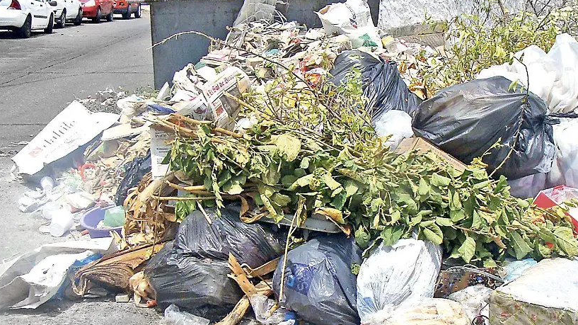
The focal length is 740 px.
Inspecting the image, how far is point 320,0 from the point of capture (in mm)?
7179

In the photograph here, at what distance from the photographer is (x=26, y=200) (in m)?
5.47

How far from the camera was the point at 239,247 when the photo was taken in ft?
12.6

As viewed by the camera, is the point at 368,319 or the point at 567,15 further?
the point at 567,15

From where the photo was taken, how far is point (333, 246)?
149 inches

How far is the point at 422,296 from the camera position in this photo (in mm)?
3547

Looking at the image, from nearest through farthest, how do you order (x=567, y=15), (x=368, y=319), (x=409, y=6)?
(x=368, y=319) < (x=567, y=15) < (x=409, y=6)

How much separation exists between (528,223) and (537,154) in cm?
48

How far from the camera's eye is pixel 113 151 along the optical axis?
5.83 metres

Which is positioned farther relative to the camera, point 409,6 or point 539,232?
point 409,6

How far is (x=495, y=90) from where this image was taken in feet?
13.8

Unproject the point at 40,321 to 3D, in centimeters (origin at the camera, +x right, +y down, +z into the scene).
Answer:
(-124, 80, 378)

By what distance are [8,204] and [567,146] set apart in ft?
12.8

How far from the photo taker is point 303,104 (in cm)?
441

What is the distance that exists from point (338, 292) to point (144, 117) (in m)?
1.57

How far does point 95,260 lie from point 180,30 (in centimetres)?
331

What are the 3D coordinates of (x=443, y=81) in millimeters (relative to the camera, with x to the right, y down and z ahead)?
(1068, -559, 5087)

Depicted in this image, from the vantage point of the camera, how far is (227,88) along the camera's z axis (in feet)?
14.0

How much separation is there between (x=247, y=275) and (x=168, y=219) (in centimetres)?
62

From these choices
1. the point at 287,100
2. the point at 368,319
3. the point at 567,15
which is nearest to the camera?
the point at 368,319

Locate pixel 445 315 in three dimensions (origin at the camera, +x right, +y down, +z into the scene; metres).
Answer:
(0.72, 0.70, 3.37)

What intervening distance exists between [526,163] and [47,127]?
12.7ft

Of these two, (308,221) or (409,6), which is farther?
(409,6)
